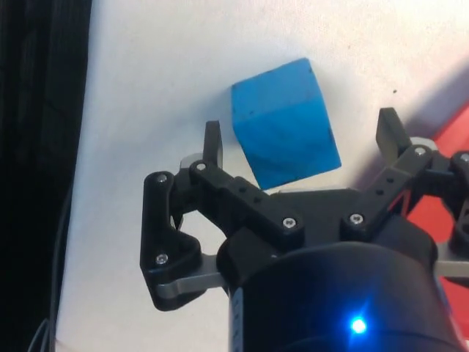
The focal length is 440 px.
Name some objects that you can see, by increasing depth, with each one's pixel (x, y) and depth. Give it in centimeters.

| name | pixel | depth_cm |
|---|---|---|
| blue cube | [281, 124] | 23.6 |
| red plastic object | [429, 214] | 34.1 |

